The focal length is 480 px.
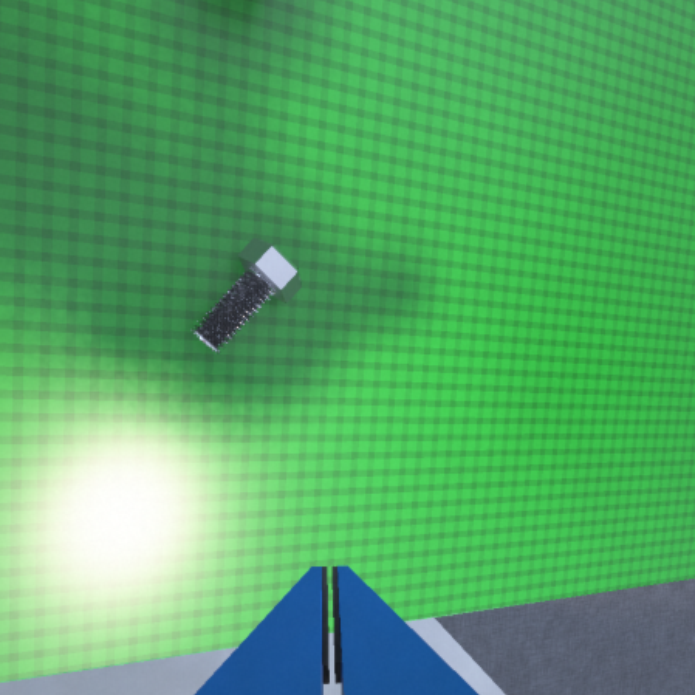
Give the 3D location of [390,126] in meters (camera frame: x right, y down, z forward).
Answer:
(0.021, -0.106, 0.238)

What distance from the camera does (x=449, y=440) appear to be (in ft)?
0.840

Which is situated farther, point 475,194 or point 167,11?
point 475,194

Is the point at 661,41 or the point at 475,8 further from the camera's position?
the point at 661,41

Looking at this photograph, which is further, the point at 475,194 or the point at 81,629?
the point at 475,194

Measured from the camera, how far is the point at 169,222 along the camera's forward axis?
0.203 meters

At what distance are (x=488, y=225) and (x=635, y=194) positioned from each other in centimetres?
10.7

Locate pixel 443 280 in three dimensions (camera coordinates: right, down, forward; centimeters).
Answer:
(5.0, -3.4, 25.1)

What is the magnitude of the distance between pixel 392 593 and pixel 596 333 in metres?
0.192

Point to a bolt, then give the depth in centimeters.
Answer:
(249,291), 19.9 centimeters

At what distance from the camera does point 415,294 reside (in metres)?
0.246

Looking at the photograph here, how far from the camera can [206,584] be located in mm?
212

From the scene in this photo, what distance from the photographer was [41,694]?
598 mm

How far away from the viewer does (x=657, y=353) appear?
1.010 ft

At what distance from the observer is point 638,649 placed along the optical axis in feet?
3.918

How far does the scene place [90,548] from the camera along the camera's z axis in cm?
19.5

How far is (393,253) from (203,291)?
9.4 centimetres

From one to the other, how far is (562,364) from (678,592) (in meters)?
1.368
